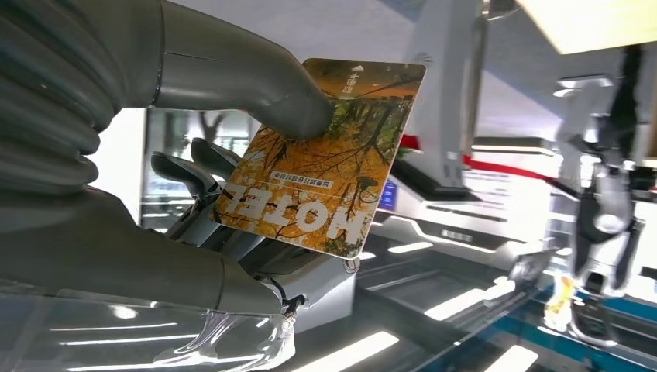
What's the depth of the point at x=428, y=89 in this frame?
It's 128.9 centimeters away.
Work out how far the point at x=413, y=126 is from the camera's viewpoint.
It's 134.8 centimeters away.
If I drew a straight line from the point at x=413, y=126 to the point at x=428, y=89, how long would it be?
15.3 centimeters or so.
